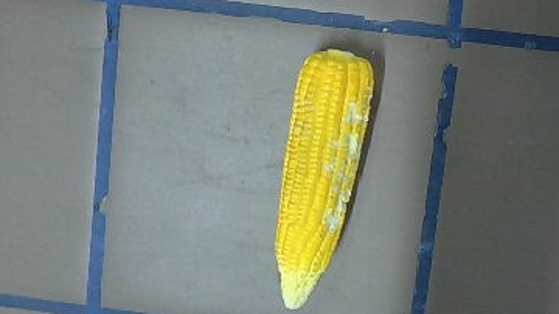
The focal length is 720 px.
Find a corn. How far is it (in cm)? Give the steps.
Pixel: (329, 114)
Endpoints: (300, 305), (340, 52)
Size in the image = √((340 - 300)² + (305 - 52)²) = 256 px
Real size ≈ 17.9 cm
Depth = focal length × real size / size in the image = 720 × 17.9 / 256 = 50.3 cm
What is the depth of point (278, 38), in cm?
50.2
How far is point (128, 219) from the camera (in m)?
0.526
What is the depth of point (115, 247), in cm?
52.9
